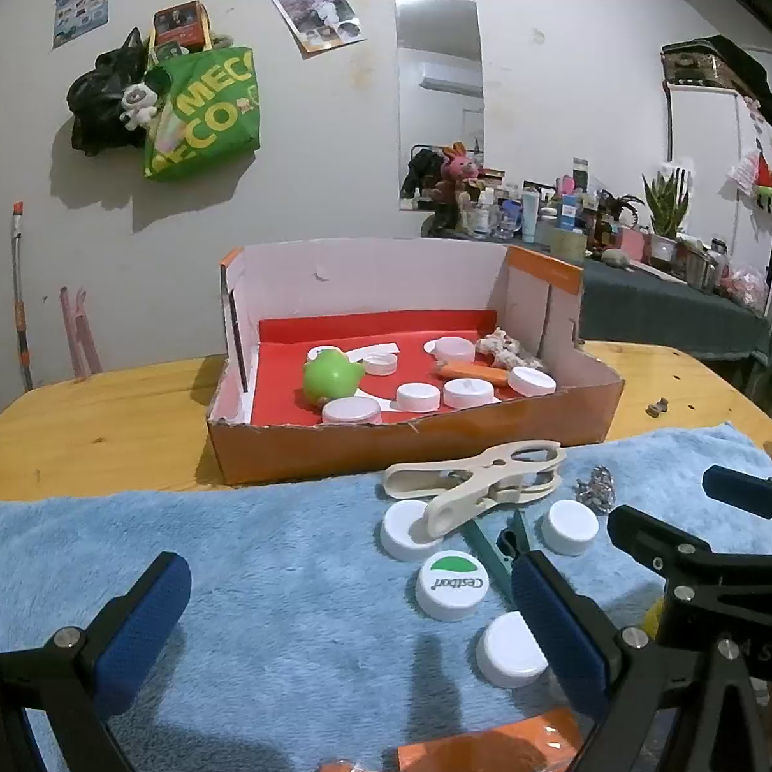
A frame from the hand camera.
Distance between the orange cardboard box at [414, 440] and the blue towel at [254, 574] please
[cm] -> Estimated: 10.6cm.
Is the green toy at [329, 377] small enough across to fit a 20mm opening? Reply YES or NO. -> NO.
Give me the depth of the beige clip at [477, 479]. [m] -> 0.189m, roughly.
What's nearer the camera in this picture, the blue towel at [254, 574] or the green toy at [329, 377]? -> Closer: the blue towel
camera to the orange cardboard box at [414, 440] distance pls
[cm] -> Close to 20.6cm.
